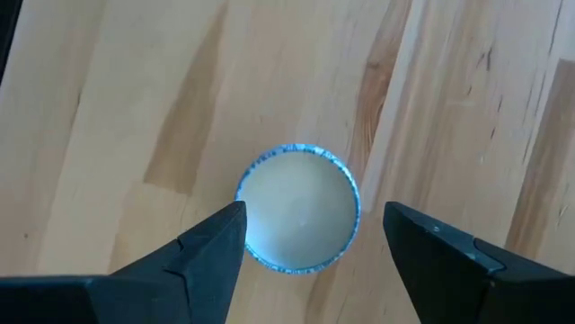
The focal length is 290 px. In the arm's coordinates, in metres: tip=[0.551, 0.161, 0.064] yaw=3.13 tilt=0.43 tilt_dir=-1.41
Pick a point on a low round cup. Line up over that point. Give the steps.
Low round cup: pixel (298, 207)
Going straight down, the gripper lands at: (321, 206)
Error right in the image ≈ -0.011 m
Error up in the image ≈ -0.001 m
Image right, in the arm's axes = (cos(yaw), sin(yaw)) = (cos(3.13), sin(3.13)) = (-1.000, 0.012)
Image up, in the arm's axes = (-sin(yaw), cos(yaw)) = (-0.012, -1.000)
Move = error right · image right + error up · image up = -0.011 · (-1.000, 0.012) + (-0.001) · (-0.012, -1.000) = (0.011, 0.001) m
Target = tip + move = (0.551, 0.161) + (0.011, 0.001) = (0.562, 0.162) m
Length of the move = √(0.011² + 0.001²) = 0.011 m
Lined up to begin with (within 0.02 m)? 0.011 < 0.02, so yes
